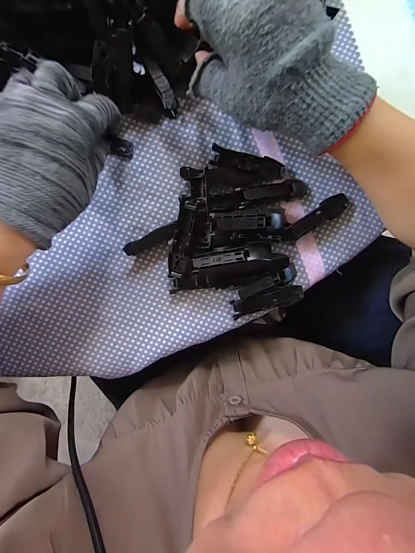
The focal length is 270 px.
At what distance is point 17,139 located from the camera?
0.16 metres

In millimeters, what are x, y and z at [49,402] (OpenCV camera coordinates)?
(-636, 508, 1104)

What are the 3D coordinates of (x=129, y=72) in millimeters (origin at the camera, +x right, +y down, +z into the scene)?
(-64, -169, 227)

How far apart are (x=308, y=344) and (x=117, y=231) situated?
22.7 cm

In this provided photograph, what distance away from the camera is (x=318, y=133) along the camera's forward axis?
7.99 inches

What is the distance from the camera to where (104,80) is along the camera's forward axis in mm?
225

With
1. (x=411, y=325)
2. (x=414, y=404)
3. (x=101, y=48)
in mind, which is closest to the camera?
(x=414, y=404)

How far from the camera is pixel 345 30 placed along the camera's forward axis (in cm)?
26.0

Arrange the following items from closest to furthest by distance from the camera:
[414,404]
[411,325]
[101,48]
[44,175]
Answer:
1. [44,175]
2. [414,404]
3. [101,48]
4. [411,325]

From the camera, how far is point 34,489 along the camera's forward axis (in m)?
0.18

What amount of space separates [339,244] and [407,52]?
19.5 centimetres

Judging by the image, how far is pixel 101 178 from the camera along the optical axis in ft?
0.84

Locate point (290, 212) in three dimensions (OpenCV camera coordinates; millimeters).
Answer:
(80, -61, 265)

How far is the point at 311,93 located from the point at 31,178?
19.1cm

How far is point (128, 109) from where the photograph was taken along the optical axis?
25.5 cm

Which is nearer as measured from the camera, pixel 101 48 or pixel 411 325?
pixel 101 48

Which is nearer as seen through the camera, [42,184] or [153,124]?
[42,184]

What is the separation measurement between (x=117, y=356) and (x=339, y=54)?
1.176ft

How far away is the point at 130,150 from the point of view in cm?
25.6

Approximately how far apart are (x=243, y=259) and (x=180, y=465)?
0.563 feet

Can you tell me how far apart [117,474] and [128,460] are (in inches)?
0.48

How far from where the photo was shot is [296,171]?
0.26m

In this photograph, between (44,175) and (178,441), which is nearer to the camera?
(44,175)
